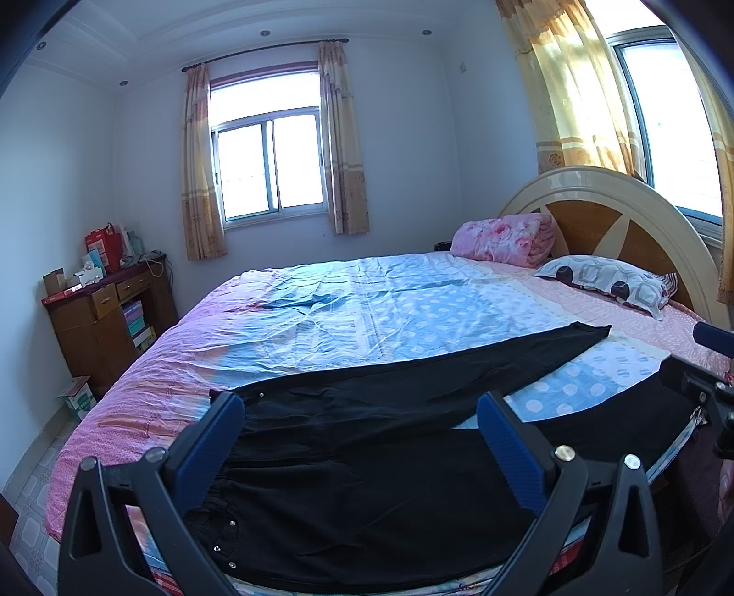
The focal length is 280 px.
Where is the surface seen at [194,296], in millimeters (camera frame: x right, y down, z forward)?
(-1524, -160, 2290)

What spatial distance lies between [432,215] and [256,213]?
5.205ft

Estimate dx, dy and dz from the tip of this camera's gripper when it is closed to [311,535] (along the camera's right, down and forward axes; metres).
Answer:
(-0.050, 0.204, 0.098)

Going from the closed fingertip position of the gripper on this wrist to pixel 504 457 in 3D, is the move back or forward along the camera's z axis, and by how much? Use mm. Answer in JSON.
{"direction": "back", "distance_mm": 52}

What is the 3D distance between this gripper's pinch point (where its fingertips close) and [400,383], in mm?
377

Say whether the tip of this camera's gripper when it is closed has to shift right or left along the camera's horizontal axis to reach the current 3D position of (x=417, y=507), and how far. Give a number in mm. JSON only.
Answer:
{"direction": "right", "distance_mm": 67}

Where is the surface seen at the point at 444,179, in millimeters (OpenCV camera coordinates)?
(798, -1241, 2299)

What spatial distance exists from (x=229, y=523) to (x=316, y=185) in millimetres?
2468

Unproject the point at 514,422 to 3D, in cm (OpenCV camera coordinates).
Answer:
(5.3, 3.7, 8.0)

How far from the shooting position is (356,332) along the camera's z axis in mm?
715

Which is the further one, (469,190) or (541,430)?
(469,190)

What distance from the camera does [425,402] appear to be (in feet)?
1.410

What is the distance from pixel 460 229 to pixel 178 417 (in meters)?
1.650

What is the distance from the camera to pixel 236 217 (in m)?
2.233

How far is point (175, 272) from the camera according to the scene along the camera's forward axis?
2.189 meters

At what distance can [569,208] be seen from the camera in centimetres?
112.7

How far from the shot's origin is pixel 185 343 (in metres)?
0.638

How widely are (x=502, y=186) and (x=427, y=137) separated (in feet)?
2.944

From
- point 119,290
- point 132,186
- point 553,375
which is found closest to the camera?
point 553,375

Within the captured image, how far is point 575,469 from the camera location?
0.169 feet

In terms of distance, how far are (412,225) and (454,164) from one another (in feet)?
2.487

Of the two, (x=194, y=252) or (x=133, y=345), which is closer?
(x=133, y=345)

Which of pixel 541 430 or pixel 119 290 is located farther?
pixel 119 290

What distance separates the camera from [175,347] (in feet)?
1.995

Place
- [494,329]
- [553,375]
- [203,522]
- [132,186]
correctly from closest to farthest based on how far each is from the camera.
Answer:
[203,522] < [553,375] < [494,329] < [132,186]

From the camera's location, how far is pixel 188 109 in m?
1.646

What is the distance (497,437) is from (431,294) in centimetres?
87.1
